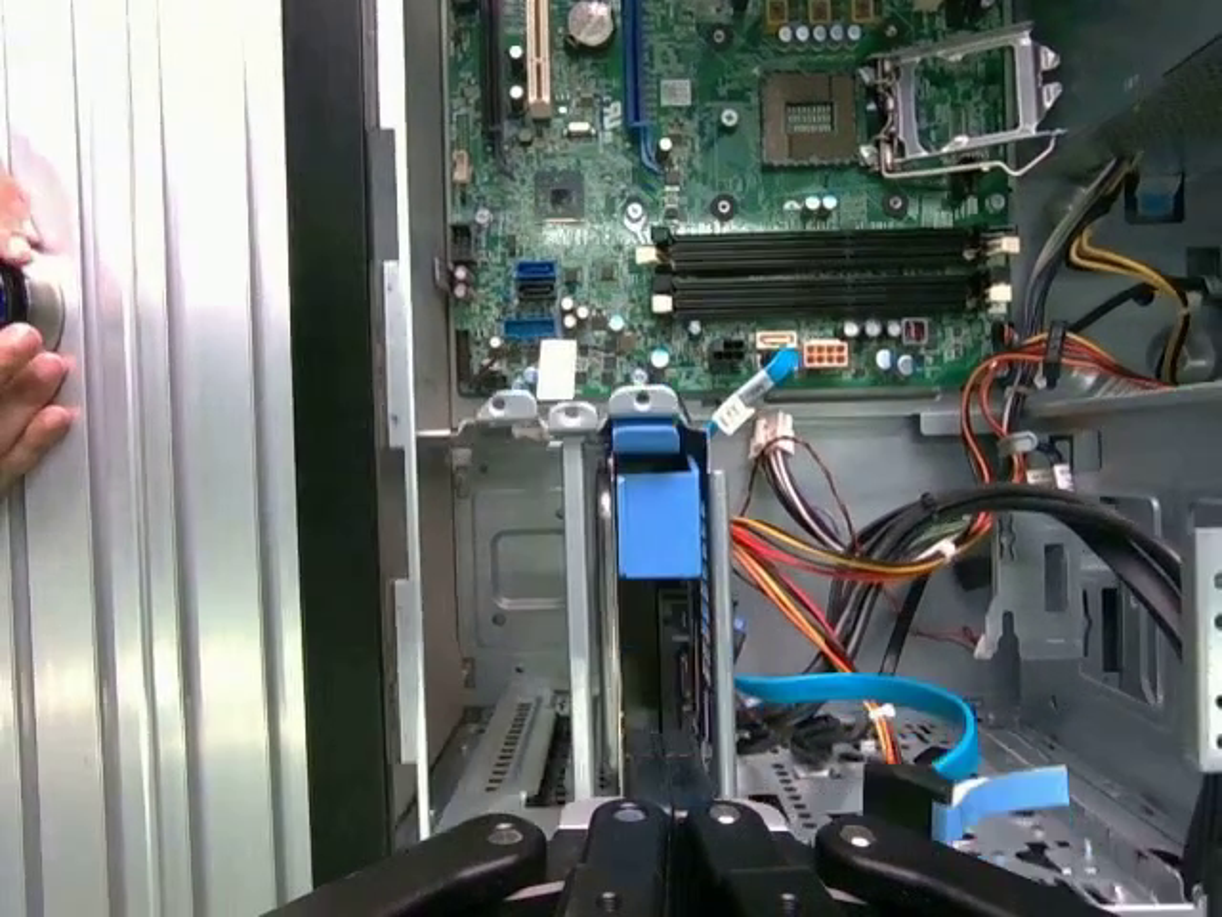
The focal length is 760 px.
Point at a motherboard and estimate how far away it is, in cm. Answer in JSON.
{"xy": [676, 205], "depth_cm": 32.7}
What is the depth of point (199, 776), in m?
0.35
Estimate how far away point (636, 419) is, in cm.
19.0
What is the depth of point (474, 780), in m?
0.24
